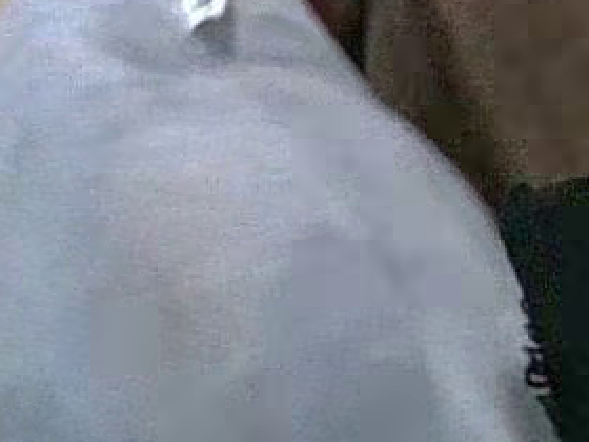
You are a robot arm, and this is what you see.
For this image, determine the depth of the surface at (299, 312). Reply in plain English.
Maybe 14 centimeters.
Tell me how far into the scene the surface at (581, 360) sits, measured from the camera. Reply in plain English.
Roughly 9 centimeters.
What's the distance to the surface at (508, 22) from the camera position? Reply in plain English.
Its depth is about 20 centimeters.
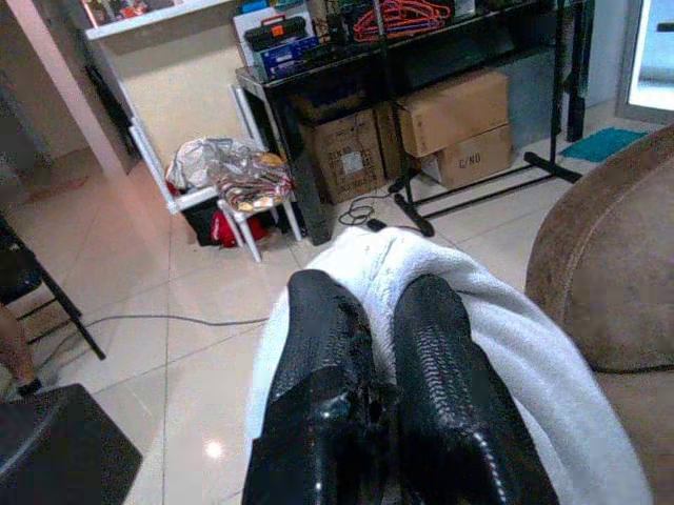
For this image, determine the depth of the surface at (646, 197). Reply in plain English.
Maybe 53 centimeters.
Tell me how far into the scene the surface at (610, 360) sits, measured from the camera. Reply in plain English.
Roughly 59 centimeters.
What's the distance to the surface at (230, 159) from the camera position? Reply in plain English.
Its depth is about 164 centimeters.
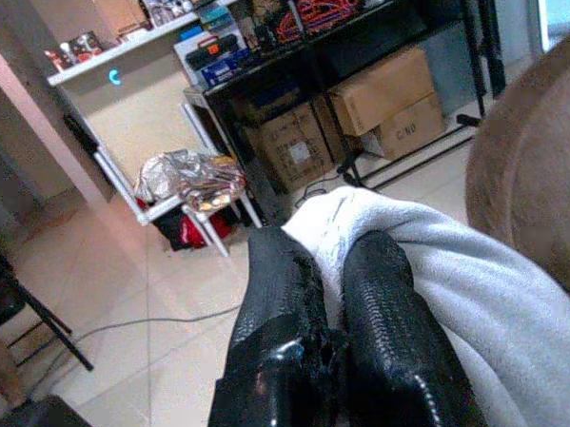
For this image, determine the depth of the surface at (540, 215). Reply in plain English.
Maybe 47 centimeters.
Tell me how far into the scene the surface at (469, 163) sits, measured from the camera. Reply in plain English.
Roughly 52 centimeters.
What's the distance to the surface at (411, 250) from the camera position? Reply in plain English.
Its depth is about 10 centimeters.
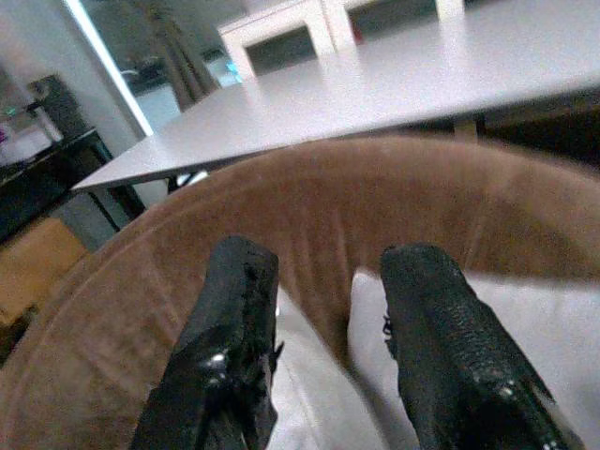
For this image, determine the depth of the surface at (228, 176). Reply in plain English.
Maybe 57 centimeters.
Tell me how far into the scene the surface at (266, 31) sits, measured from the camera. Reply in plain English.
Roughly 119 centimeters.
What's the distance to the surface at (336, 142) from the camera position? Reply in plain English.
Its depth is about 53 centimeters.
